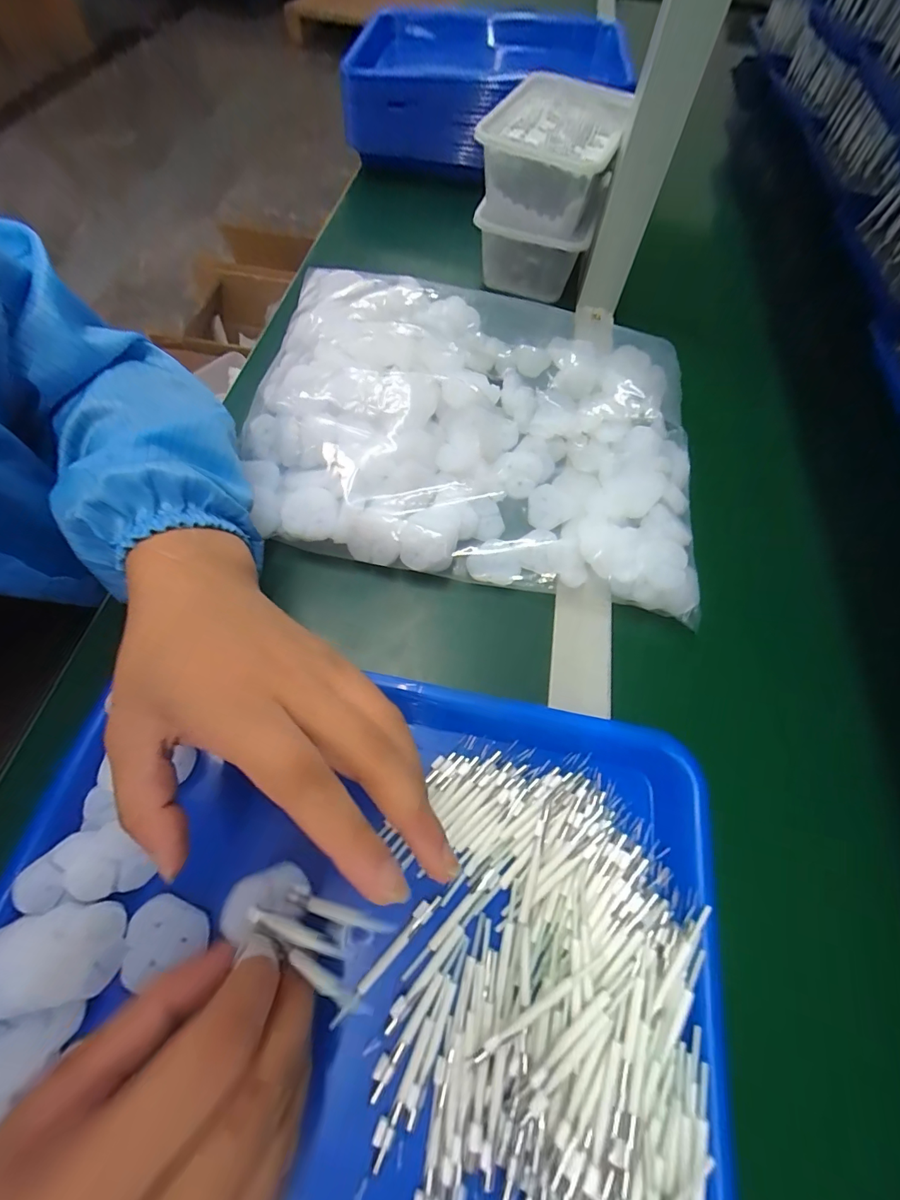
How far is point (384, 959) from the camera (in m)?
0.216
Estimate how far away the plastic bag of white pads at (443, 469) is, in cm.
35.6
